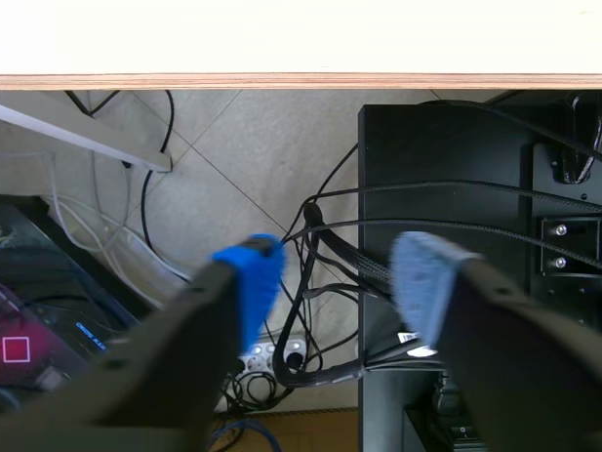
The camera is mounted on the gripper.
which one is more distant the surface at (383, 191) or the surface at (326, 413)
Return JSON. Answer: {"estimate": "surface at (326, 413)"}
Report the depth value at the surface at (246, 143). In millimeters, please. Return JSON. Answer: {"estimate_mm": 852}
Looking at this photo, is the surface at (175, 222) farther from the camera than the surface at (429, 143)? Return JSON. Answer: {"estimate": true}
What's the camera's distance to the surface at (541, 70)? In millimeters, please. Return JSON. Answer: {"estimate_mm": 128}
